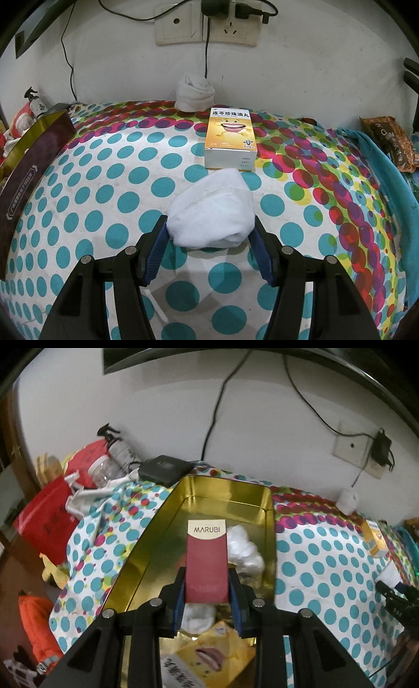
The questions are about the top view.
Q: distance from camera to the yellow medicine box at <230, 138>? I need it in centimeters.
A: The depth of the yellow medicine box at <230, 138> is 15.6cm.
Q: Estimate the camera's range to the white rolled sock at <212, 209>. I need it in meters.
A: In camera coordinates, the white rolled sock at <212, 209> has a depth of 0.092m.
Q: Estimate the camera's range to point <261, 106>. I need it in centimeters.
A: The camera is separated from point <261, 106> by 26.1cm.
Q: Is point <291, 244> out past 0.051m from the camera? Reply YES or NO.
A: YES
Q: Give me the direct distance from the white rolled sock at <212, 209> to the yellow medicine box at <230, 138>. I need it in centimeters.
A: The distance from the white rolled sock at <212, 209> to the yellow medicine box at <230, 138> is 8.8cm.
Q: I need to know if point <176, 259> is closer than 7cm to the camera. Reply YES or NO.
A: NO
